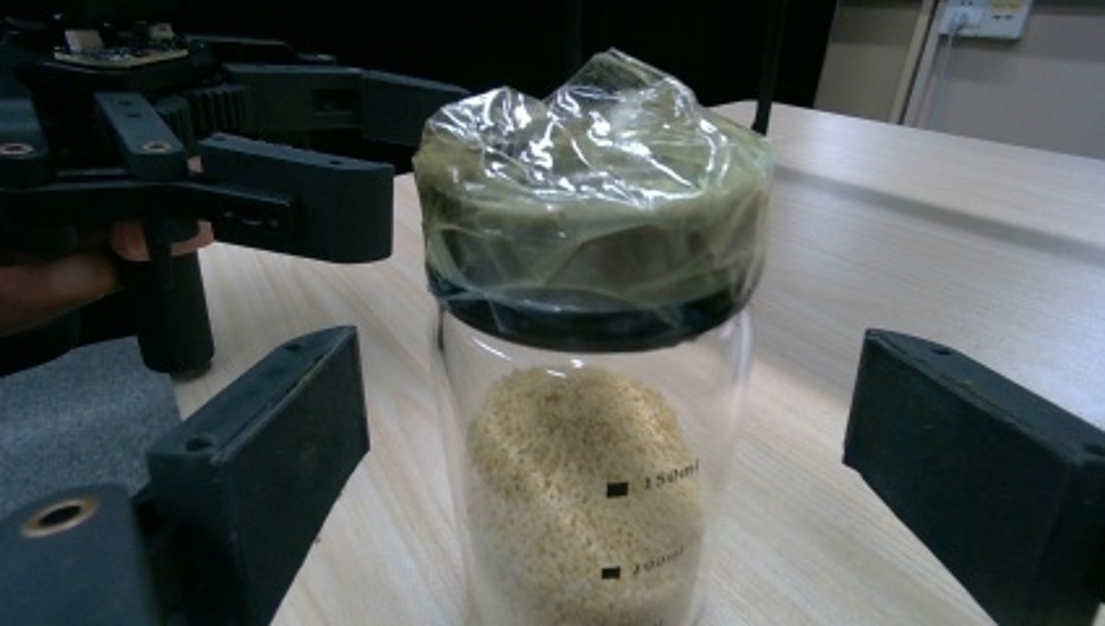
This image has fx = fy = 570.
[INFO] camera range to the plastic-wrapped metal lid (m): 0.07
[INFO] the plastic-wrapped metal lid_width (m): 0.05
